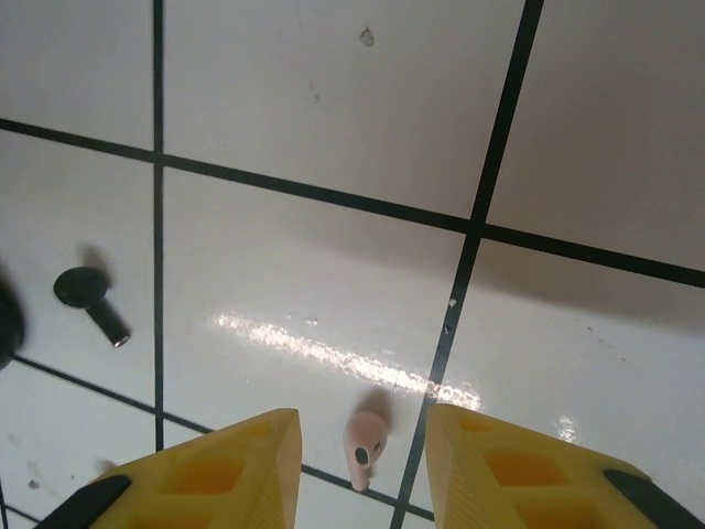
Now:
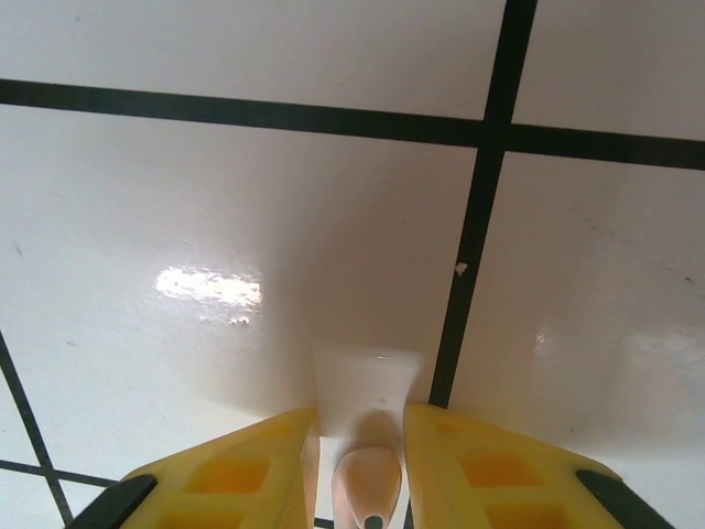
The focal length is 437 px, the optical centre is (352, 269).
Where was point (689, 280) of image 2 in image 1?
[592, 330]
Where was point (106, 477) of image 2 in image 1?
[195, 422]
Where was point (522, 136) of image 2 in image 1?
[491, 229]
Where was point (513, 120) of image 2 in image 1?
[487, 221]
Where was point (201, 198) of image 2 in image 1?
[305, 241]
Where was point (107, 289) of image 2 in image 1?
[236, 287]
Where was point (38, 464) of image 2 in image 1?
[154, 405]
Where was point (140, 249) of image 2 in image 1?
[262, 265]
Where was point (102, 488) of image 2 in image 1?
[192, 431]
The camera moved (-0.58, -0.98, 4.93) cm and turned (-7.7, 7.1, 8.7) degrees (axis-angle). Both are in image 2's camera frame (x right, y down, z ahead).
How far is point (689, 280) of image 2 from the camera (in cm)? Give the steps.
In image 1: (592, 330)
Lens distortion: small
Corrected for the turn = (592, 330) rotated by (7.7, -7.1, -8.7) degrees = (527, 239)
Disparity in x = 527 - 689 = -162 px
Pixels from centre = 527 - 352 = 175 px
Depth = (focal length × move right - pixels from centre × move ahead) / disparity = (437 × (-0.58) - 175 × 4.93) / (-162) = (-253.46 - 862.75) / (-162) = -1116.21 / (-162) = 6.9 cm
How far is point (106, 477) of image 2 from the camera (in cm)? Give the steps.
In image 1: (195, 422)
Lens distortion: small
Corrected for the turn = (195, 422) rotated by (7.7, -7.1, -8.7) degrees = (160, 391)
Disparity in y = 391 - 477 = -86 px
Pixels from centre = 391 - 269 = 122 px
Depth = (focal length × move down - pixels from centre × move ahead) / disparity = (437 × (-0.98) - 122 × 4.93) / (-86) = (-428.26 - 601.46) / (-86) = -1029.72 / (-86) = 12.0 cm
